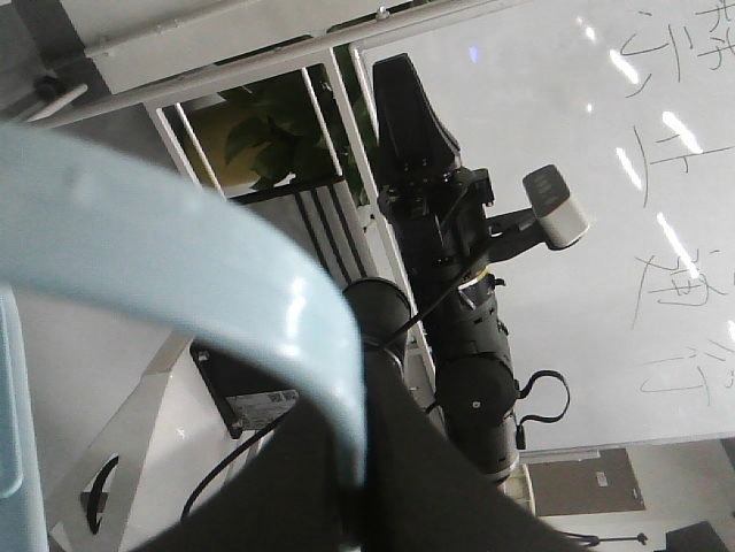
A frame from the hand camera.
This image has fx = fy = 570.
[request] does pixel (474, 76) sit closer to the lens than pixel (714, 395) does
[reply] Yes
[request] Could you figure out which of pixel (489, 460) and pixel (479, 225) is farther away? Tell me briefly.
[reply] Pixel (489, 460).
[request] How far off is pixel (703, 55) from whoever took this picture? Roughly is fine. Tell me briefly.
[reply] 92 centimeters or so.
